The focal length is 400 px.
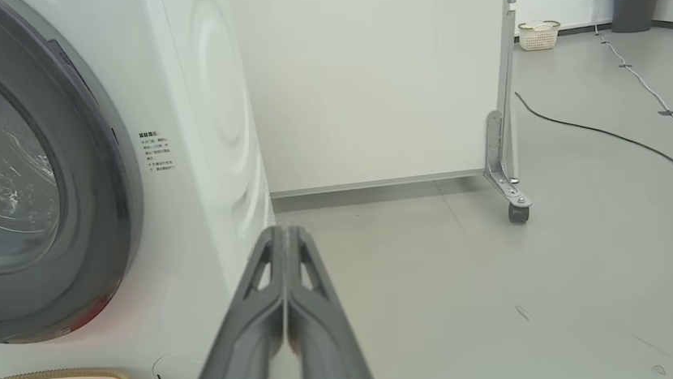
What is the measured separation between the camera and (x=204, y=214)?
42.2cm

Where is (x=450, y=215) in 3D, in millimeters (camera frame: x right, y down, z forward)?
(264, 61, 1030)

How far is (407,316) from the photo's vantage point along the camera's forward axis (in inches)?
29.23

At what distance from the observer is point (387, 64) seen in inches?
36.13

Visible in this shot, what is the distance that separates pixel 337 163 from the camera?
1038 millimetres

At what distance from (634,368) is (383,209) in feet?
1.91

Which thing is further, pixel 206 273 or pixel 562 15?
pixel 562 15

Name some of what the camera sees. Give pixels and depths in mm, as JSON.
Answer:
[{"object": "dark bin", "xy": [636, 2], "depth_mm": 2397}]

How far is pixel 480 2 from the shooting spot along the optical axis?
866 mm

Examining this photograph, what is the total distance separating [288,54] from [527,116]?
101.8 centimetres

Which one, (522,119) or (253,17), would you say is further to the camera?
(522,119)

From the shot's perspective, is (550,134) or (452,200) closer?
(452,200)

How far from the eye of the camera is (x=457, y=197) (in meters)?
1.10

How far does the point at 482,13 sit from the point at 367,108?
0.955 ft

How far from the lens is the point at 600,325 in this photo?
0.70m

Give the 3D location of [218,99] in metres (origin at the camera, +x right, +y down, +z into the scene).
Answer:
(-0.157, -0.121, 0.519)

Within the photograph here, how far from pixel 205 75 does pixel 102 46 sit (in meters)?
0.15

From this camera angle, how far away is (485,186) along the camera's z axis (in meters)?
1.14
